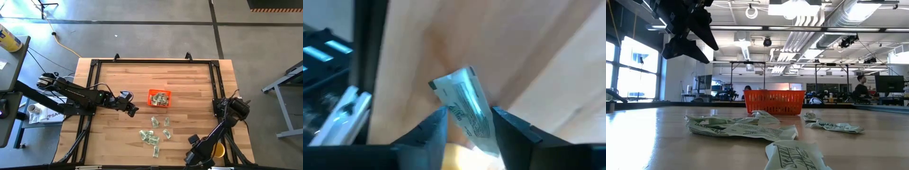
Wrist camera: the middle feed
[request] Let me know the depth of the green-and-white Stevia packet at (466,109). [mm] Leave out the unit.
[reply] 97
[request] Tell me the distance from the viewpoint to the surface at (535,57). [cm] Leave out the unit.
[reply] 7.9
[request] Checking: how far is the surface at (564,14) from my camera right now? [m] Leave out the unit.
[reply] 0.067
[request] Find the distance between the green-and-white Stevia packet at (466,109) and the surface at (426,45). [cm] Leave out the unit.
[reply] 4.5
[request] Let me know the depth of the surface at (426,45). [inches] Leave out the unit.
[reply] 3.4
